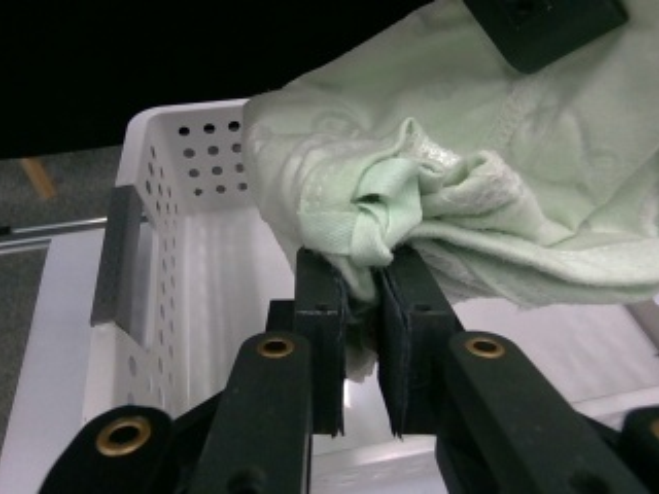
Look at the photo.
> how about the point at 81,210, is it farther than 2000 mm from the camera
Answer yes or no.
No
> please estimate depth for the point at 128,237
Tell me briefly.
Close to 196 mm.
> Determine the additional camera distance of the point at 79,157 over the point at 462,217. Answer in a sentence.
The gap is 1299 mm.
> Compute the depth of the point at 305,103 in camera coordinates. Tell me briefly.
About 109 mm.
> Estimate the camera's range to the point at 530,276. Answer in a sentence.
The camera is 95 mm from the point at 530,276.
> Compute the depth of the point at 194,180 in camera coordinates. Tell me briefly.
About 291 mm.
> Quick check: how far is the point at 194,180 from the point at 305,103? Tell me briefly.
Somewhere around 200 mm.
